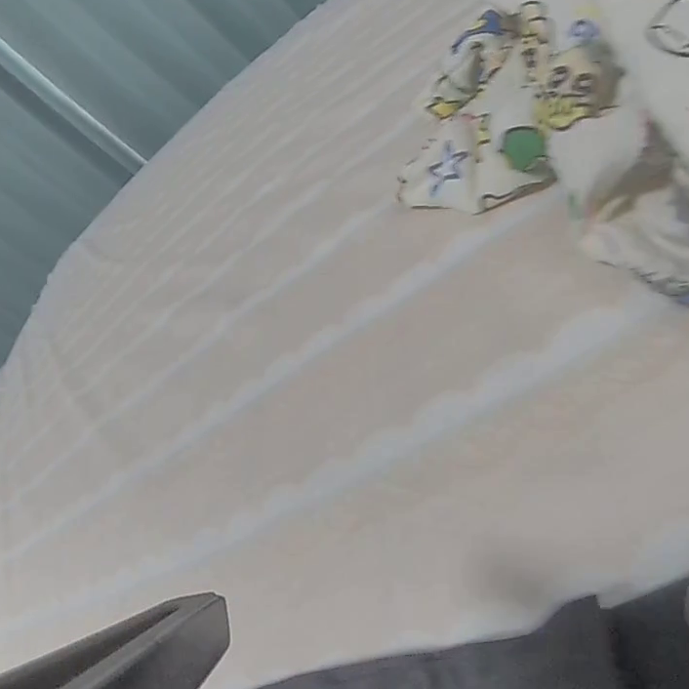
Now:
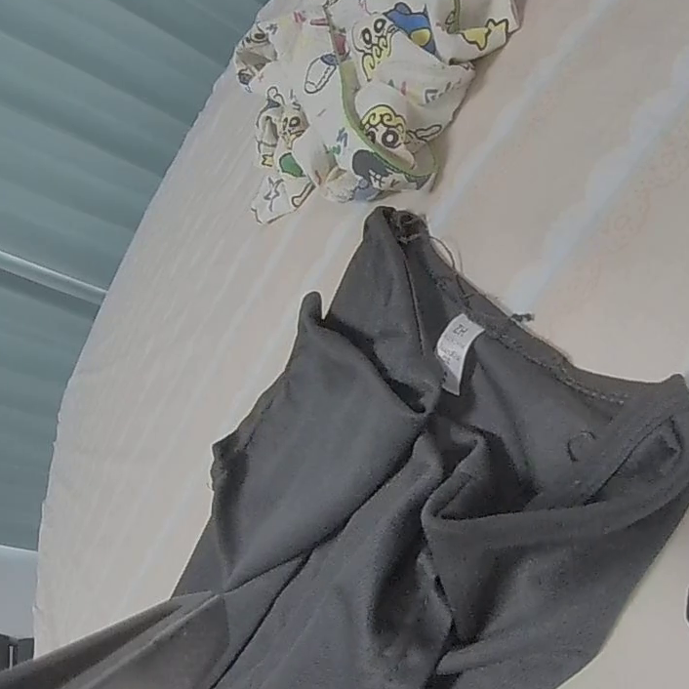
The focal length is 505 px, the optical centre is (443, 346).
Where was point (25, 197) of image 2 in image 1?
[93, 30]
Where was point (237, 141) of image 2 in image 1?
[372, 55]
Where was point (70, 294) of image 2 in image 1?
[105, 150]
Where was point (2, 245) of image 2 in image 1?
[51, 72]
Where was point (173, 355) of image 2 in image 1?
[194, 317]
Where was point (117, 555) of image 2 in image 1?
[46, 541]
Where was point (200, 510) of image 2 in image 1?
hidden
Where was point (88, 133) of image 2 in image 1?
out of view
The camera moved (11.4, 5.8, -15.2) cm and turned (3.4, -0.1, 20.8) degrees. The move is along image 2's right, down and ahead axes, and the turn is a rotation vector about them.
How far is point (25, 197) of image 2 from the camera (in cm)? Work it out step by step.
Match in image 1: (93, 30)
Lens distortion: too large to triangulate
Estimated depth ≈ 122.8 cm
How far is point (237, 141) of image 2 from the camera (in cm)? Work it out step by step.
Match in image 1: (372, 55)
Lens distortion: too large to triangulate
Estimated depth ≈ 63.3 cm
